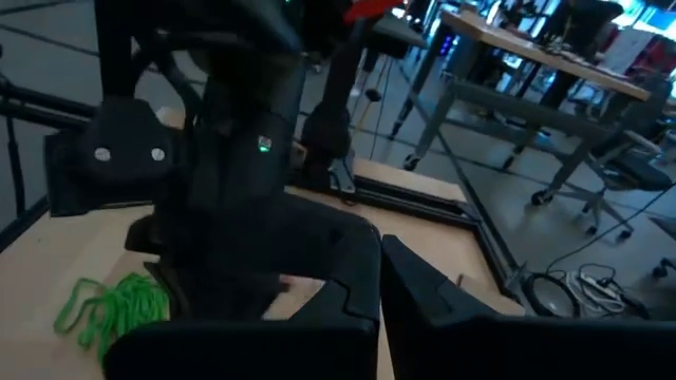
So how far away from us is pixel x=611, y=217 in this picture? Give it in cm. roughly 308.9 cm
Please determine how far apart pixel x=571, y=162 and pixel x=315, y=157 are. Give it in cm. roughly 277.2 cm
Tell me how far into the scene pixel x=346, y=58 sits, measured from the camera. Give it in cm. roughly 51.4 cm
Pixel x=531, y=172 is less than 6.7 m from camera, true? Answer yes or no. yes
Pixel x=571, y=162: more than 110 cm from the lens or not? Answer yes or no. yes
